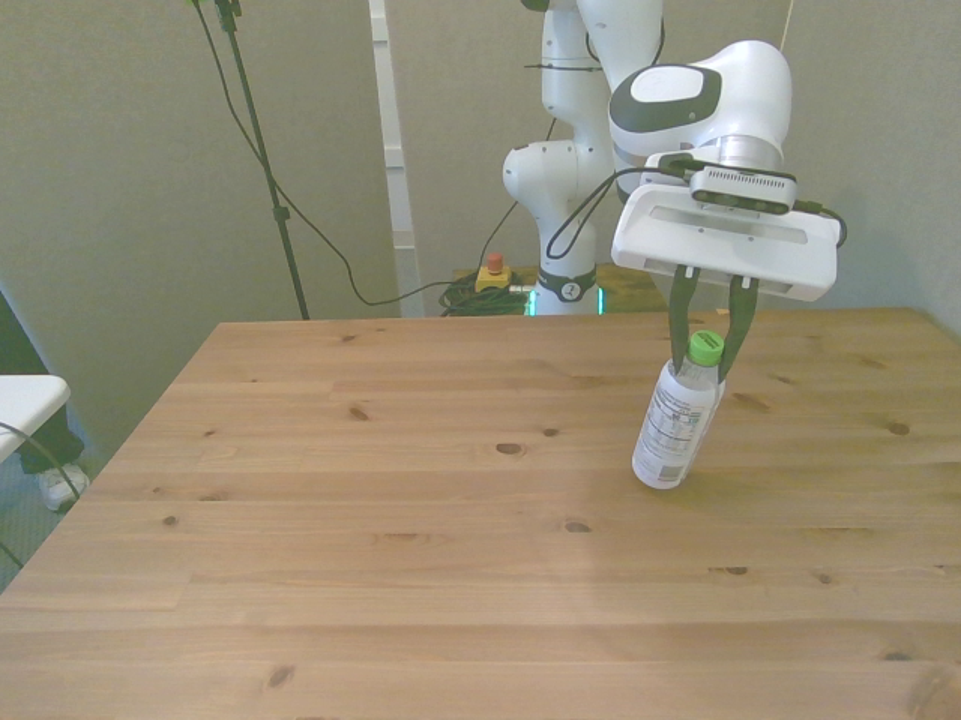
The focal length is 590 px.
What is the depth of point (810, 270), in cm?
52.3
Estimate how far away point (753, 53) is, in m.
0.574
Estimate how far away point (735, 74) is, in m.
0.572
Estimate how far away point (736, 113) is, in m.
0.558
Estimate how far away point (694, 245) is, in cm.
54.5
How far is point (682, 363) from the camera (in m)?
0.521
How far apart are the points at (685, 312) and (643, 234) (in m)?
0.085
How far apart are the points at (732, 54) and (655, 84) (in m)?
0.082
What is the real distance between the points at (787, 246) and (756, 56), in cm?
19.7
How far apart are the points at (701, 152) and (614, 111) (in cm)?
10.4
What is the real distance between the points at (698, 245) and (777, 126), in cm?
14.0
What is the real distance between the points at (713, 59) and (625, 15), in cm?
15.9
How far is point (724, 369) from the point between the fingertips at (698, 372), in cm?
2.2
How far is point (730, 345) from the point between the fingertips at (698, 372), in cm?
3.5
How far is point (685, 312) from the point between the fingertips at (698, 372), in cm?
5.6
